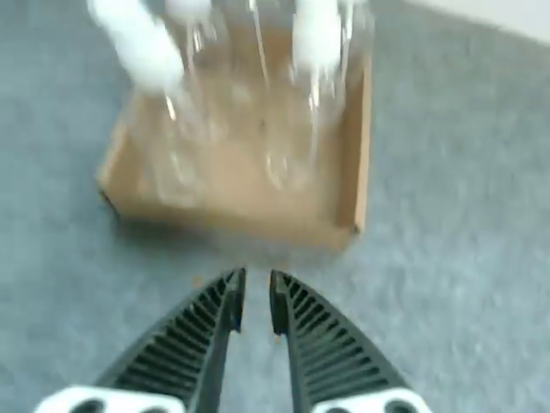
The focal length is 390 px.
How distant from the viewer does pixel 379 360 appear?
0.087 m

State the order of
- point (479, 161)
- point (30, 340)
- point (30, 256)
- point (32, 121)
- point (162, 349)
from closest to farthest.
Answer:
point (162, 349), point (30, 340), point (30, 256), point (32, 121), point (479, 161)

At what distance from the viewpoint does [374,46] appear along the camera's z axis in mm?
350

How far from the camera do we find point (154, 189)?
263 mm

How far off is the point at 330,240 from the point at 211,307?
0.473 feet

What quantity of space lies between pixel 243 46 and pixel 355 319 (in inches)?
8.50

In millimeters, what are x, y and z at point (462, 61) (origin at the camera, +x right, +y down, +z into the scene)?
(161, -132, 353)

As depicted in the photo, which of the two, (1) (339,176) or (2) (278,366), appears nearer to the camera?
(2) (278,366)

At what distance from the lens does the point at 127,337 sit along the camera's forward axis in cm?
22.1

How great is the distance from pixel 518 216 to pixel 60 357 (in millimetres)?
314

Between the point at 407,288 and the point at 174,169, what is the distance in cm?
17.7

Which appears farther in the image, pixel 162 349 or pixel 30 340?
pixel 30 340

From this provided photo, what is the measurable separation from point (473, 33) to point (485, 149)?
0.136 m

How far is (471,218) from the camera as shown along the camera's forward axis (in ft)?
0.925

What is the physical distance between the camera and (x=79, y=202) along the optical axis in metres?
0.254

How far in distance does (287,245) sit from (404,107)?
0.519ft

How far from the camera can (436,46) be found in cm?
35.9

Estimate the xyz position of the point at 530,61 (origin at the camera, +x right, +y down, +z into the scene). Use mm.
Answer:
(231, -137, 363)

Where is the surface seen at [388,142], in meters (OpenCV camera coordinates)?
(0.081, -0.051, 0.303)

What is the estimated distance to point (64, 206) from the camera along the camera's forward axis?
0.827 ft

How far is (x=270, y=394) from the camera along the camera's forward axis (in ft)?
0.710

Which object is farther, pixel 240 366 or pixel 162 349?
pixel 240 366

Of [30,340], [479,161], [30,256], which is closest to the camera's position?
[30,340]
